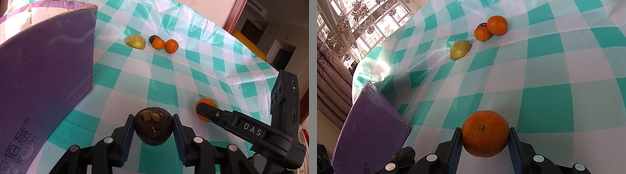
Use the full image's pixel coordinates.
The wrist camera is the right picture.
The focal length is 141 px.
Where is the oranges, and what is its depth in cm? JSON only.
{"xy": [497, 24], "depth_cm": 25.5}
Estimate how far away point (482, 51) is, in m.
0.27
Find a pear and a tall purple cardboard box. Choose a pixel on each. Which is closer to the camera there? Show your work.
Pear: at (460, 48), depth ≈ 30.2 cm
Tall purple cardboard box: at (369, 135), depth ≈ 17.1 cm
Comparison: 17.1 < 30.2
Closer to the camera: tall purple cardboard box
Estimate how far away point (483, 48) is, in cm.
28.0
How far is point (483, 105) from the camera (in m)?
0.18
